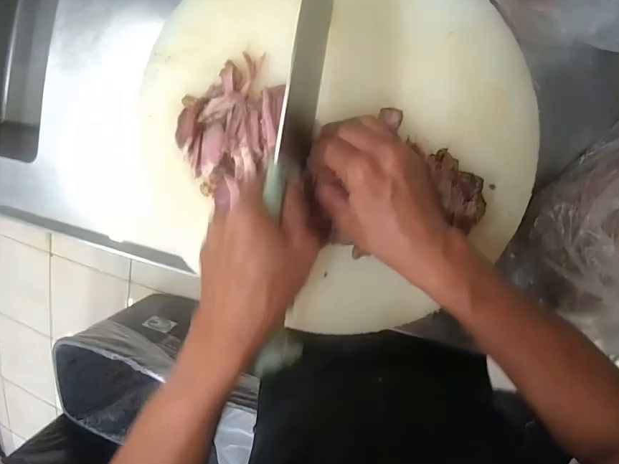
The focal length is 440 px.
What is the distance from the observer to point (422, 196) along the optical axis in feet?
1.032

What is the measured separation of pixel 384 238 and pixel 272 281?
3.29 inches

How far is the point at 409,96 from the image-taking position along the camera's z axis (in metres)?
0.355

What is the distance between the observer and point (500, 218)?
356 millimetres

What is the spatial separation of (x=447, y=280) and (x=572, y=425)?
0.143 m

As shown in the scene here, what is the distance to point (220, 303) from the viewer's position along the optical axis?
0.290m

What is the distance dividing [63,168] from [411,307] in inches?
18.58

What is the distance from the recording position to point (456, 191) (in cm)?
33.8

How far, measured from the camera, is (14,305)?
1.553 meters

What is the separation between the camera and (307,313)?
1.332 feet

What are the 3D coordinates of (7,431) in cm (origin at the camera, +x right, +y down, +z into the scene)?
(-156.1, 104.9, 173.3)

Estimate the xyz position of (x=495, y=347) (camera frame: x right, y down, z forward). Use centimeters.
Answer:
(13.3, 8.0, 28.6)

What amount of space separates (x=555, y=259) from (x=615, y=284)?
66mm

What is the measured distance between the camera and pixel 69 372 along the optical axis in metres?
1.049

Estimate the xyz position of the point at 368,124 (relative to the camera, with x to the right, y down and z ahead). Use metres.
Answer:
(0.046, -0.082, 0.331)

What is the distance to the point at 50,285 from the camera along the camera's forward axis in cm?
148.8
